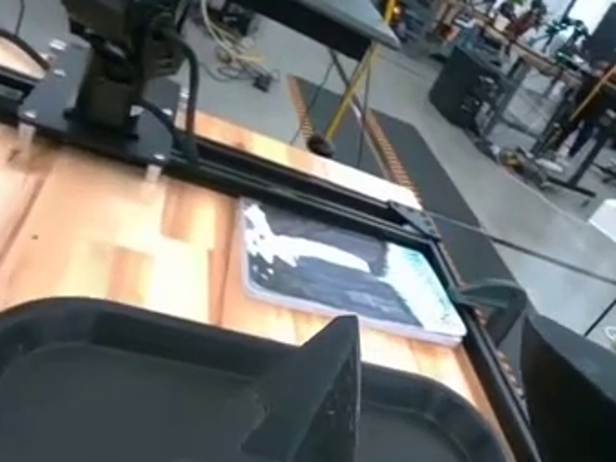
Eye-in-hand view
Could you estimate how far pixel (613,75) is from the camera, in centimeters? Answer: 374.9 cm
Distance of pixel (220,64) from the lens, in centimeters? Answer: 332.1 cm
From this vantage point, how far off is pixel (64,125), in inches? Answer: 21.2 in
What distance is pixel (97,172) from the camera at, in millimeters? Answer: 542 mm
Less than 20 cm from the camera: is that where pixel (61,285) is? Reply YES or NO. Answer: NO
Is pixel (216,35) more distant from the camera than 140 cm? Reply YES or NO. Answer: YES
